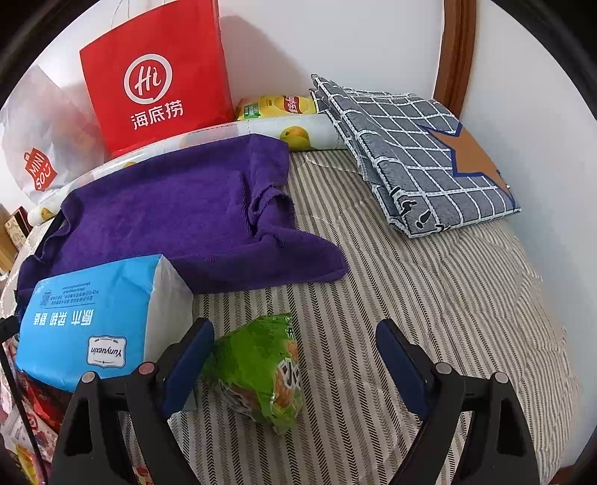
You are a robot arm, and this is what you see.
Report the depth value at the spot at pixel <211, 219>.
~0.209 meters
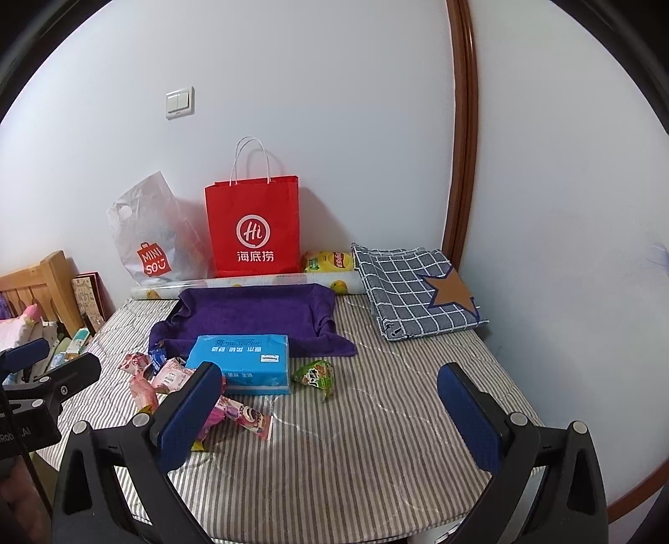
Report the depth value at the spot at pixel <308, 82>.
~0.500 meters
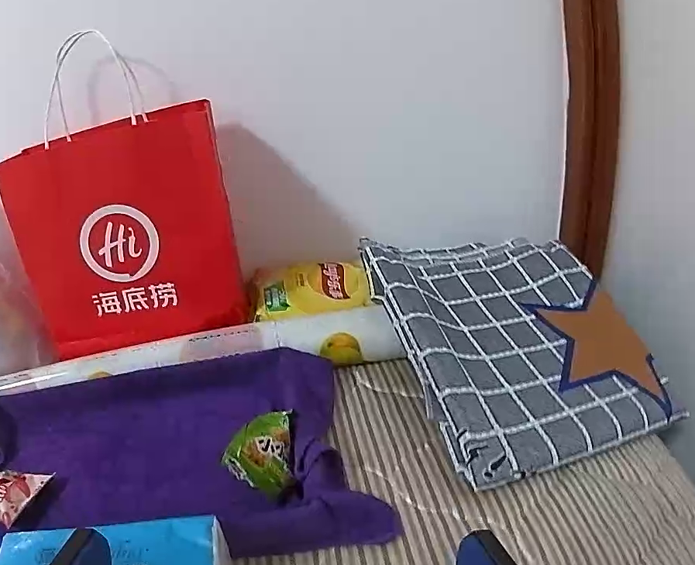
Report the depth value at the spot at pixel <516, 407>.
~0.375 meters
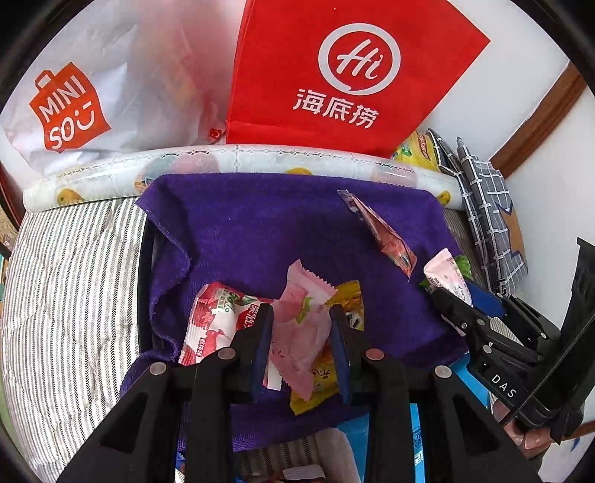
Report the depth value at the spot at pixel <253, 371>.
~0.070 meters
